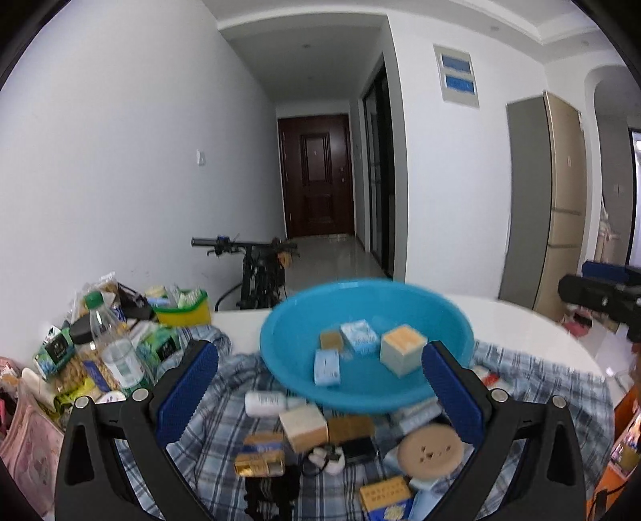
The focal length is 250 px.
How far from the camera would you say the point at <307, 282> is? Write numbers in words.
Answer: Two hundred sixty-two centimetres.
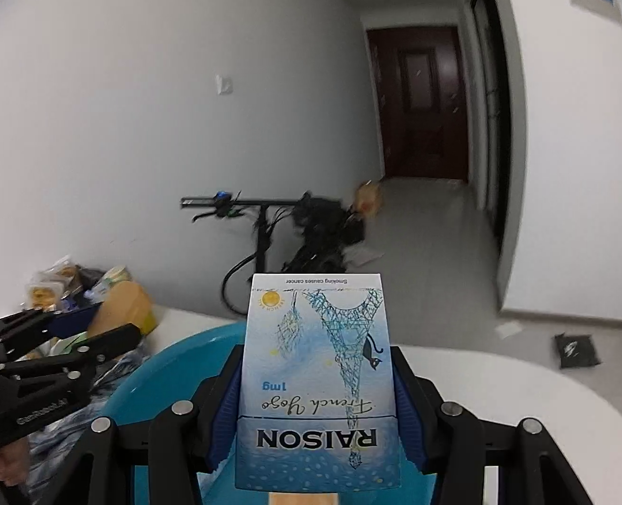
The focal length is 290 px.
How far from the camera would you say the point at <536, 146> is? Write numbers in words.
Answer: Ninety centimetres.
